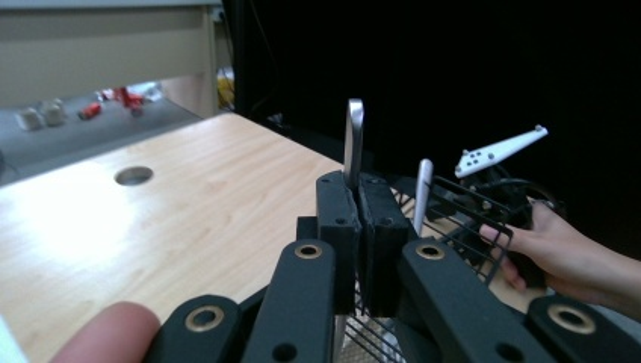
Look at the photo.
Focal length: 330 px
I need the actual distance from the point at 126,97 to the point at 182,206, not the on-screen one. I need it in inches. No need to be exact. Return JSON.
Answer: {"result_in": 86}
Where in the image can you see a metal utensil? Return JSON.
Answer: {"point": [353, 142]}
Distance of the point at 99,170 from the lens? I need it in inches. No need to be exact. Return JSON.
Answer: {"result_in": 19}
